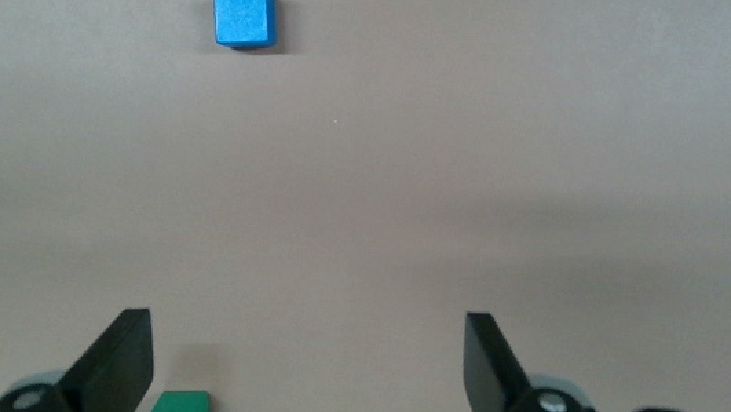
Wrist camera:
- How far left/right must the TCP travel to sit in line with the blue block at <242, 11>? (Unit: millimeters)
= left 82
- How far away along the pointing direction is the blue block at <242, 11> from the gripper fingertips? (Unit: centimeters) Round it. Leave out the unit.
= 34
